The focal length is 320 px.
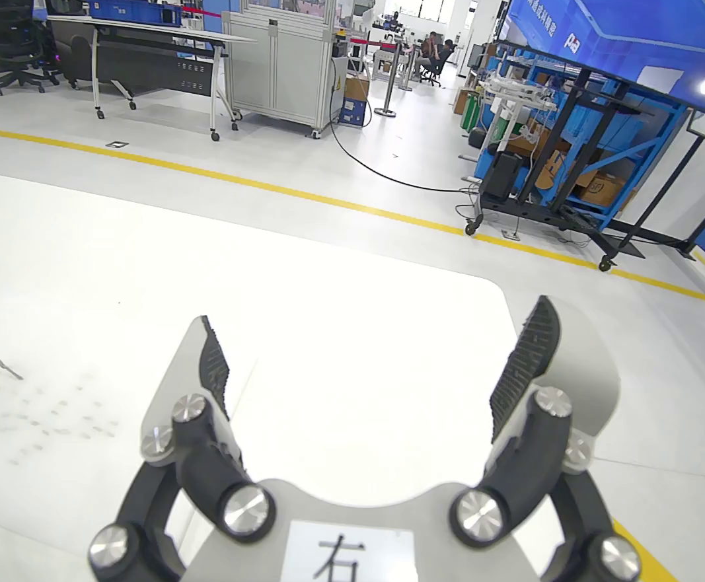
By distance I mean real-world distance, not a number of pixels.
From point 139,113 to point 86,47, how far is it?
37.23 inches

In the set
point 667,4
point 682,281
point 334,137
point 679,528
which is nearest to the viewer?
point 679,528

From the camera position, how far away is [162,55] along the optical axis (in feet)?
8.358

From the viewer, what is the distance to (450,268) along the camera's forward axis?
176.0 cm

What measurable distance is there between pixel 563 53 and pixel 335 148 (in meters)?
1.860

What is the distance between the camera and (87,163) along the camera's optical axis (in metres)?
2.037

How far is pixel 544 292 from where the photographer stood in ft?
5.682

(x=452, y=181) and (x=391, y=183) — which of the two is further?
(x=452, y=181)

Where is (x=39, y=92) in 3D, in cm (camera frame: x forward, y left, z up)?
(296.8, 319.5, 204.3)

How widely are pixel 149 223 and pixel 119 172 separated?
208.1cm

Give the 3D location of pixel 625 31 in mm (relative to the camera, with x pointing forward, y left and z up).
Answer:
(1429, -1340, 1278)

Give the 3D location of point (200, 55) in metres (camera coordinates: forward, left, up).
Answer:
(2.588, 1.263, 1.976)

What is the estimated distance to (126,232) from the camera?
455 mm

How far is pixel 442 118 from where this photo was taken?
476.3cm

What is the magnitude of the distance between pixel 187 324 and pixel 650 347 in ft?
6.916

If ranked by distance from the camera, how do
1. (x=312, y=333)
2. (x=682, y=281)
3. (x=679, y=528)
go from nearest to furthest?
(x=312, y=333), (x=679, y=528), (x=682, y=281)

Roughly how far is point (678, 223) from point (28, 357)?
3.785 meters

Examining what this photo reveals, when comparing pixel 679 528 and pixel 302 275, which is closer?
pixel 302 275

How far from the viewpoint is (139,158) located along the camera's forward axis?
2204 mm

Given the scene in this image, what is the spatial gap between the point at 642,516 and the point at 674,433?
1.530 feet

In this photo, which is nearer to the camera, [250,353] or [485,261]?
[250,353]

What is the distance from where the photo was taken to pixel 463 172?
3.088 m

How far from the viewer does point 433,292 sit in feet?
1.524
